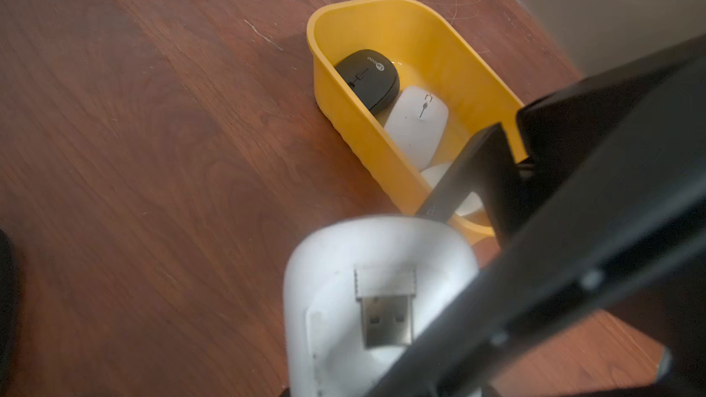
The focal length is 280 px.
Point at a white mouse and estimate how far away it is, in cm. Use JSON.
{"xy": [414, 125], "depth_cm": 29.2}
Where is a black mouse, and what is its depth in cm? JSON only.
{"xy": [367, 71], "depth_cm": 28.9}
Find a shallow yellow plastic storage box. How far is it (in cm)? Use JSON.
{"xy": [392, 25], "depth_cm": 31.7}
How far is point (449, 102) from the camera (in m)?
0.339
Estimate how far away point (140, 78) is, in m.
0.245
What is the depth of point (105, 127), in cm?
22.1
